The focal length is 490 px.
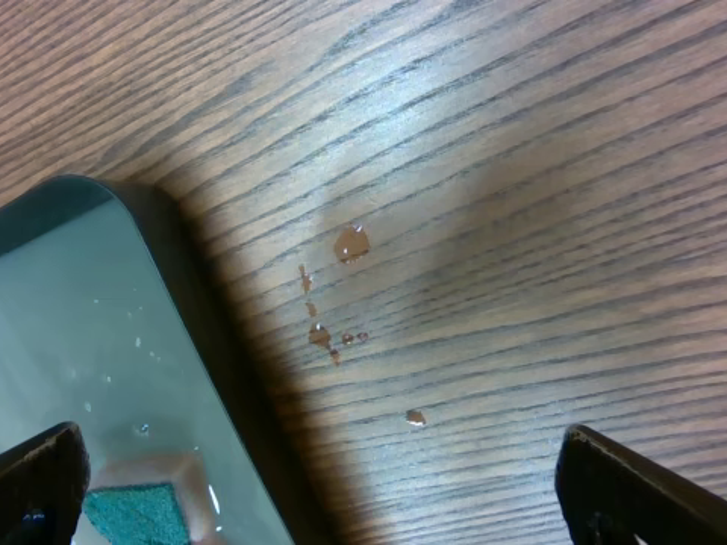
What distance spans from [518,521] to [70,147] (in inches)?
9.91

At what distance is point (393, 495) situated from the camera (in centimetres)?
22.3

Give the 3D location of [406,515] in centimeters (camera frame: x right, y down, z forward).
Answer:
(1.9, 11.0, 22.5)

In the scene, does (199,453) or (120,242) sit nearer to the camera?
(120,242)

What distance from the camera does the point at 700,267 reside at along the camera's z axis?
179 mm

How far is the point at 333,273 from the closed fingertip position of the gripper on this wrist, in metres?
0.110

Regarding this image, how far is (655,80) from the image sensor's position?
0.544 ft

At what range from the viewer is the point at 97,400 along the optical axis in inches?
9.08

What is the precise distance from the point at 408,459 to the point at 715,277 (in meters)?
0.134

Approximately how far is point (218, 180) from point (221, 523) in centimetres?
16.8

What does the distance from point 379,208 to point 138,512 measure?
0.560 feet

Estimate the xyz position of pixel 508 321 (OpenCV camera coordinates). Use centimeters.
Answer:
(5.5, 1.9, 19.4)

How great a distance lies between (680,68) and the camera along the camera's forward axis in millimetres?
164

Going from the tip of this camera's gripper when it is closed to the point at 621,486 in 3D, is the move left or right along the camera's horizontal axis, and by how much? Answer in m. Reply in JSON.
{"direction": "right", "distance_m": 0.048}

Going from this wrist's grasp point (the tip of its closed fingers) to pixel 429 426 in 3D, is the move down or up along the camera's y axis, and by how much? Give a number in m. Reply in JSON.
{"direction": "down", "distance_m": 0.030}

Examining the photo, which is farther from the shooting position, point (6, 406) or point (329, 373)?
point (6, 406)

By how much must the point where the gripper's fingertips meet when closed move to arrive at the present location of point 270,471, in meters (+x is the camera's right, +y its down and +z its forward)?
(-0.029, 0.046, 0.100)

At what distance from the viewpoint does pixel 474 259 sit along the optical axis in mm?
189

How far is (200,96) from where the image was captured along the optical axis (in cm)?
18.8

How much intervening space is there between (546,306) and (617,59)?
0.284ft

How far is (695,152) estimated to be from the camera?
0.169 meters

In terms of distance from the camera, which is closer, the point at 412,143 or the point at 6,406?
the point at 412,143

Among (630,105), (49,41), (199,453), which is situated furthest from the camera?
(199,453)

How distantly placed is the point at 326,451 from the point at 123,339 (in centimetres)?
10.7

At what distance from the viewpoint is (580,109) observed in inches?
6.73

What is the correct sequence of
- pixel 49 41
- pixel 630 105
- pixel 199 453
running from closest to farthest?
pixel 630 105 < pixel 49 41 < pixel 199 453

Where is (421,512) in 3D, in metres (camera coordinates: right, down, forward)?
(0.026, 0.108, 0.223)
